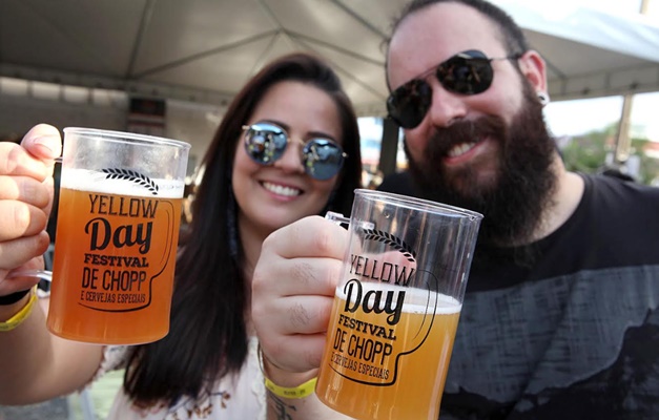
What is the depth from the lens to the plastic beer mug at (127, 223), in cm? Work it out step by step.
Opposite edges: (126, 131), (103, 344)
Real size parallel to the image plane ≈ 13.6 cm
Size in the image = √((126 − 103)² + (344 − 131)²) = 214 px
Focal length ≈ 470 px
Distance from the camera = focal length × real size ÷ size in the image = 470 × 13.6 ÷ 214 = 29.9 cm
